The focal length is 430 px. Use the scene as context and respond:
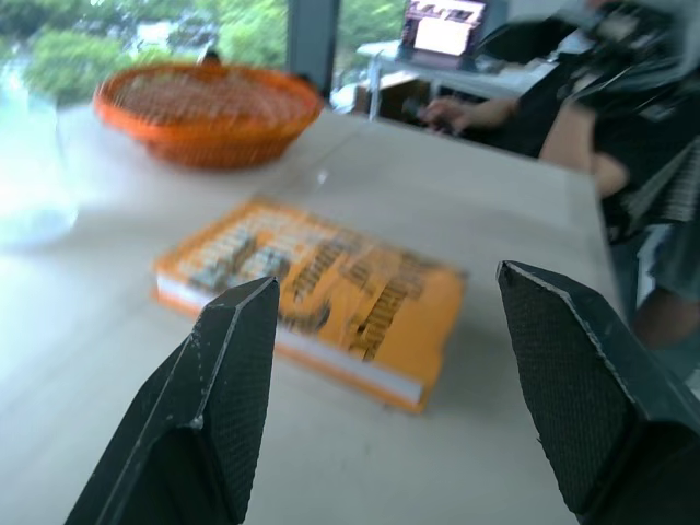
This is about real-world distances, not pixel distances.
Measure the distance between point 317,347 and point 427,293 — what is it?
9.1 centimetres

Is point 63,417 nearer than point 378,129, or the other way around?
point 63,417

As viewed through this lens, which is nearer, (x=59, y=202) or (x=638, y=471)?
(x=638, y=471)

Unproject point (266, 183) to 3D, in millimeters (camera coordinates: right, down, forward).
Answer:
(-88, -85, 451)

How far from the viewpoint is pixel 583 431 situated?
6.7cm

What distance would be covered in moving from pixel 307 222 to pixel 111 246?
149 millimetres

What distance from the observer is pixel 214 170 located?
0.453 metres

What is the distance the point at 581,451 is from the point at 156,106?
529mm

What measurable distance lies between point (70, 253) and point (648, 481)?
34.2cm

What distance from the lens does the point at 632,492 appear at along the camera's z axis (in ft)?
0.198

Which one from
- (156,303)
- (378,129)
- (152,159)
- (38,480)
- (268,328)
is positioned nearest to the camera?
(268,328)

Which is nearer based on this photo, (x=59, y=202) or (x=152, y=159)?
(x=59, y=202)

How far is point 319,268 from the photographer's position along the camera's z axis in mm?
308

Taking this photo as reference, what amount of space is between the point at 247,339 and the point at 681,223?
105.7cm

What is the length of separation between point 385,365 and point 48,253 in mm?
246

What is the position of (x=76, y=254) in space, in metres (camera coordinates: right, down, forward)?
(-0.194, -0.007, 0.301)

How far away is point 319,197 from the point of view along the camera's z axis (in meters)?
0.442

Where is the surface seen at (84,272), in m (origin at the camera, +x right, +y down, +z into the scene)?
(-0.179, 0.006, 0.288)

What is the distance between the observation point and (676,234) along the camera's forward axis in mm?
880

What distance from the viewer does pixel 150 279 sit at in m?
0.294

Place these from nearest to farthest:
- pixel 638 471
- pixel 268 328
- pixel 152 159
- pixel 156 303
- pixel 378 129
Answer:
1. pixel 638 471
2. pixel 268 328
3. pixel 156 303
4. pixel 152 159
5. pixel 378 129

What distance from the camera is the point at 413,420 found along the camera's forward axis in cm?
24.3

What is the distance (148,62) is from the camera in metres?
0.510
